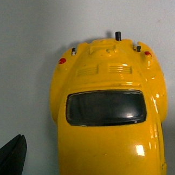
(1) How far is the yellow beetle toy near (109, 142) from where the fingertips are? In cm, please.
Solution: 3 cm
